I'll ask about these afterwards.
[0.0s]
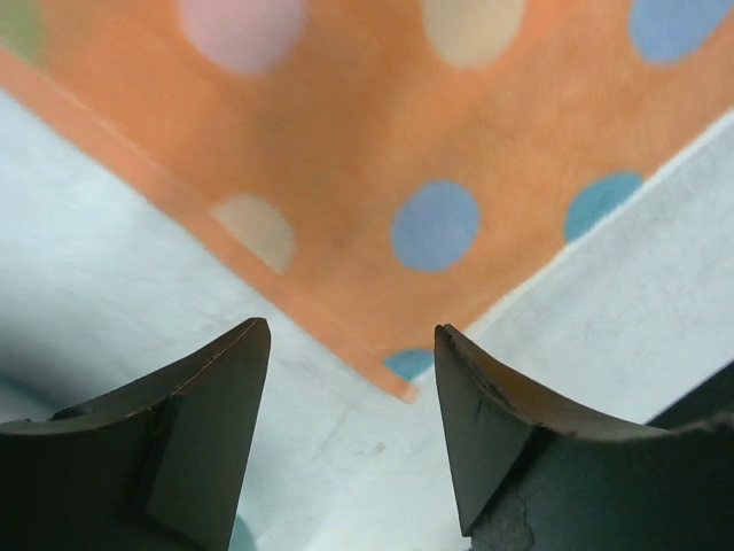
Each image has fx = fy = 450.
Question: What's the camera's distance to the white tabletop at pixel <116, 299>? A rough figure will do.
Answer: 0.20 metres

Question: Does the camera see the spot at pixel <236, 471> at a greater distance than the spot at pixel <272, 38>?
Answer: No

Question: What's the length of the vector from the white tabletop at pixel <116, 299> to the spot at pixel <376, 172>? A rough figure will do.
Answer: 0.13 metres

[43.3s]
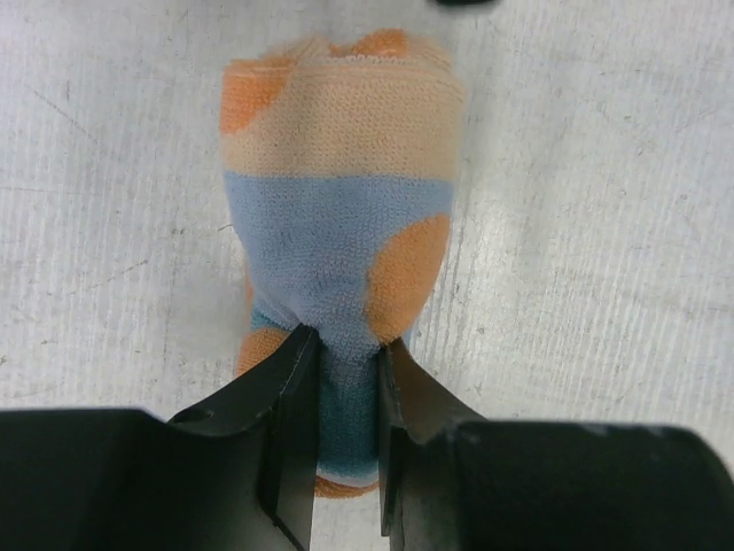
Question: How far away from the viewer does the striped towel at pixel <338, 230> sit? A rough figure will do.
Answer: 0.11 metres

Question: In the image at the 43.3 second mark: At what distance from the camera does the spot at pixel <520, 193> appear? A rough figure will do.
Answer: 0.17 metres

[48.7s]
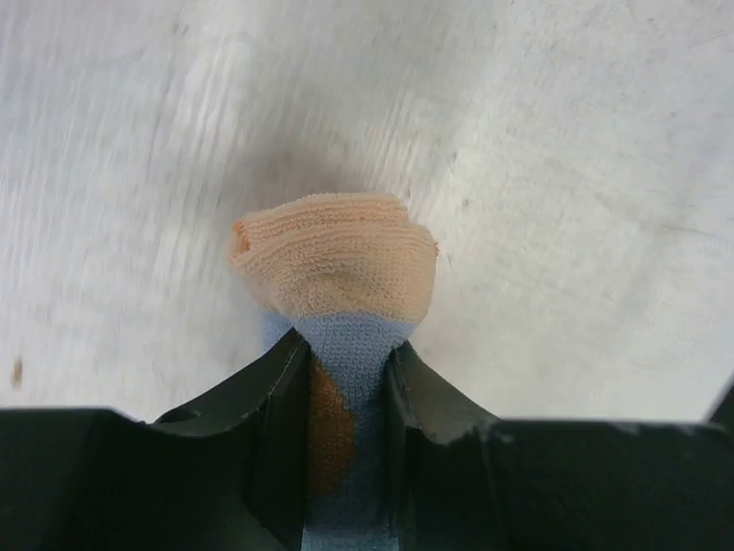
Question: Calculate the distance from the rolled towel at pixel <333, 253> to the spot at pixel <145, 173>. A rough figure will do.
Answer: 0.10 metres

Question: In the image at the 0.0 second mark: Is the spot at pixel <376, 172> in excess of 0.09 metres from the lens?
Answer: Yes

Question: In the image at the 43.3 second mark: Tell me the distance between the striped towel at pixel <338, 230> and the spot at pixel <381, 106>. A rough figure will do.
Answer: 0.03 metres

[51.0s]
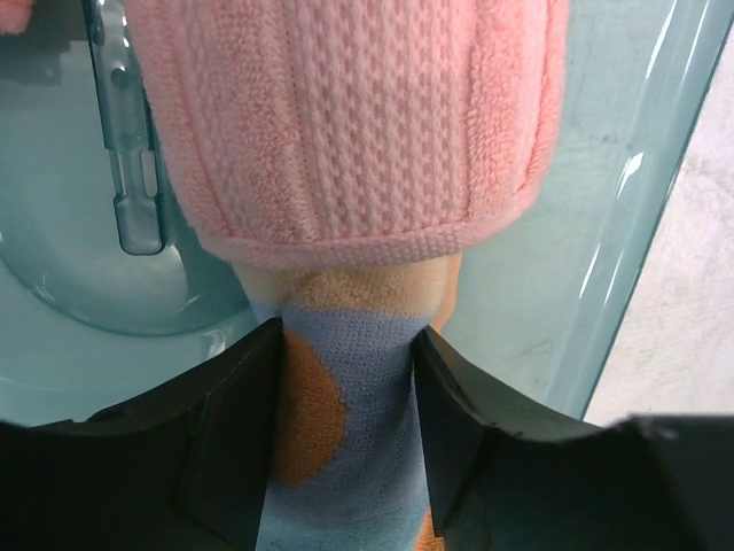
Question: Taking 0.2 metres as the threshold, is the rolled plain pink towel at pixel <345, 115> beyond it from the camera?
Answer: No

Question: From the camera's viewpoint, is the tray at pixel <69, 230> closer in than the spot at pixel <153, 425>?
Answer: No

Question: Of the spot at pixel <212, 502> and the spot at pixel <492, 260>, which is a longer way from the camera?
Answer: The spot at pixel <492, 260>

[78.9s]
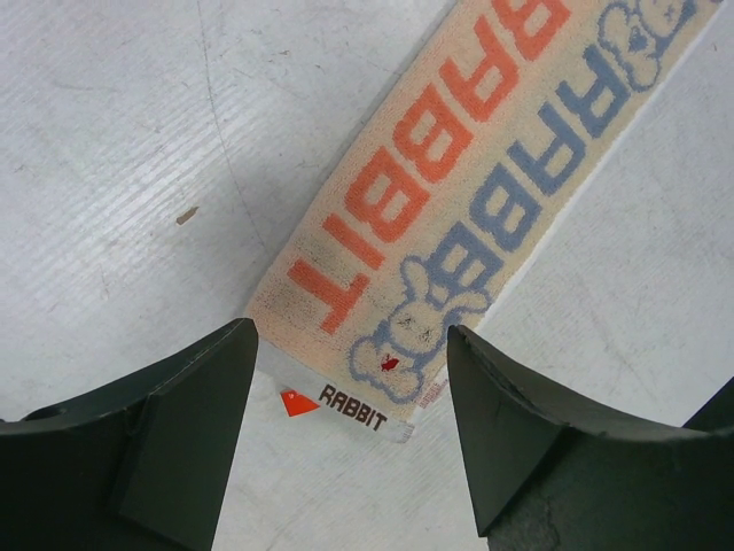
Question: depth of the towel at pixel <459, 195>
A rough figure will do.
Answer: 0.25 metres

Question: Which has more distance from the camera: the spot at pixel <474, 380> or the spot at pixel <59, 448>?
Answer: The spot at pixel <474, 380>

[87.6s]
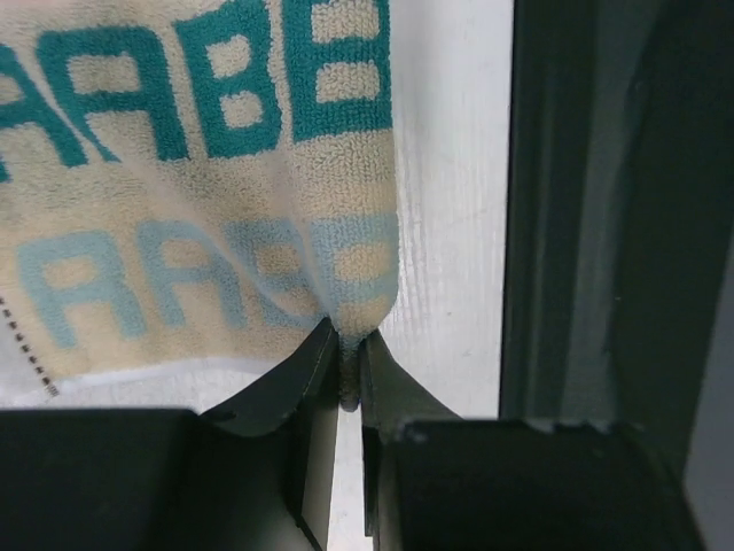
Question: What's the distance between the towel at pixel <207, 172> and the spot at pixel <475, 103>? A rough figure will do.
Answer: 0.11 metres

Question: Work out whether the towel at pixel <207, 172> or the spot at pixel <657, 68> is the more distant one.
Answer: The spot at pixel <657, 68>

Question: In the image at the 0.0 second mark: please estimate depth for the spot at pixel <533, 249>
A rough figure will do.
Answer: 0.23 metres

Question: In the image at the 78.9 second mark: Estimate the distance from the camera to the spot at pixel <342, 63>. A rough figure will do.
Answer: 0.22 metres

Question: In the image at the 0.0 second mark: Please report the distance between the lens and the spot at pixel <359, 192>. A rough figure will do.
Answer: 0.20 metres

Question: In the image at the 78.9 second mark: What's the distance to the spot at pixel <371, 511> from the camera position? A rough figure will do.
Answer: 0.28 metres

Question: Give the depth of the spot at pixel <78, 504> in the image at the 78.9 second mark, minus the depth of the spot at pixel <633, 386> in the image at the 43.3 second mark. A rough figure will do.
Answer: -0.13 metres

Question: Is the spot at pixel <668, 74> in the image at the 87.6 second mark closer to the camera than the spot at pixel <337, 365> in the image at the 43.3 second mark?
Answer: No

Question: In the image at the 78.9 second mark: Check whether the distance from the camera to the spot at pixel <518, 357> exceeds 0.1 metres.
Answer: Yes

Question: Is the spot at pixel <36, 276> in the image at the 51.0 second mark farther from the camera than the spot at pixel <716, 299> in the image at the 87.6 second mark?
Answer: No

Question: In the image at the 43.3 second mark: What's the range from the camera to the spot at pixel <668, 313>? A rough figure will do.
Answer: 0.19 metres

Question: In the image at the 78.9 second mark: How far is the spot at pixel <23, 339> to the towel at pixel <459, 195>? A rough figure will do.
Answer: 0.23 metres

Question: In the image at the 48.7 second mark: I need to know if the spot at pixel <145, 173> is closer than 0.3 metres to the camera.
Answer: Yes

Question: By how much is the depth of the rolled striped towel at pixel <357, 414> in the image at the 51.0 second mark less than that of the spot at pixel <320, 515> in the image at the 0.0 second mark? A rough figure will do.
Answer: 0.18 metres

